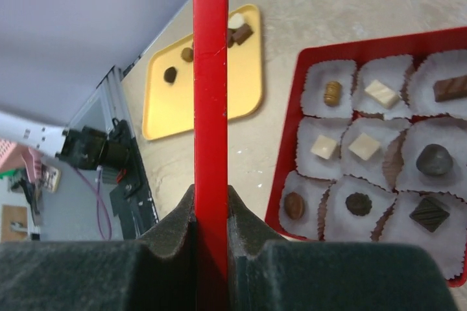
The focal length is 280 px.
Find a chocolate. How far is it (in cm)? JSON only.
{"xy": [457, 87], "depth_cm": 29.7}
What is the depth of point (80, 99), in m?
0.854
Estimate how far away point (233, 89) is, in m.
0.510
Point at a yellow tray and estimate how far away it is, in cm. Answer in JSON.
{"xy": [168, 98], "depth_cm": 62.2}
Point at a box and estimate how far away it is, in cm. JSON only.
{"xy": [419, 45], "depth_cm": 30.8}
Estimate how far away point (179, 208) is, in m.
0.106
